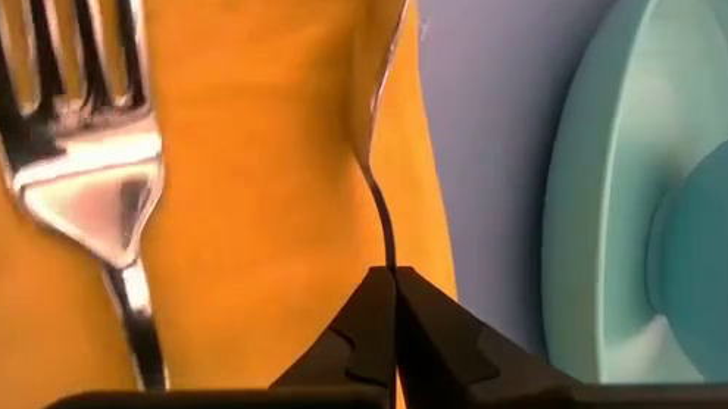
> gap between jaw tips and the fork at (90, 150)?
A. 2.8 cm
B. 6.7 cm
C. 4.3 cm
B. 6.7 cm
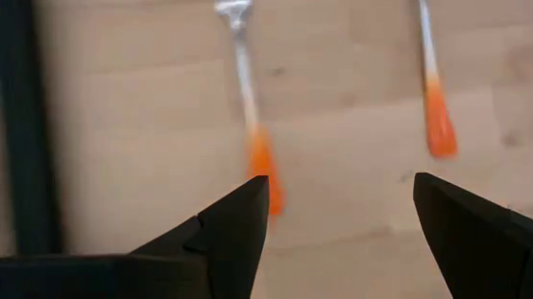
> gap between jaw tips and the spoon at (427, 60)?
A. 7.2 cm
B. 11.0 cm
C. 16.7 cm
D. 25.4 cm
C. 16.7 cm
